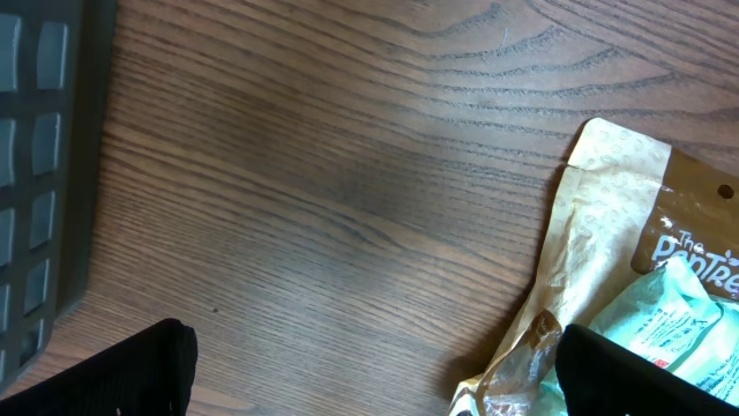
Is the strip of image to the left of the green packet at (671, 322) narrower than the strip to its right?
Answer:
no
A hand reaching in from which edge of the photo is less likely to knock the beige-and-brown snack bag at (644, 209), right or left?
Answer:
left
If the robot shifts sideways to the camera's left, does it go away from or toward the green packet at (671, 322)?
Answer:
away from
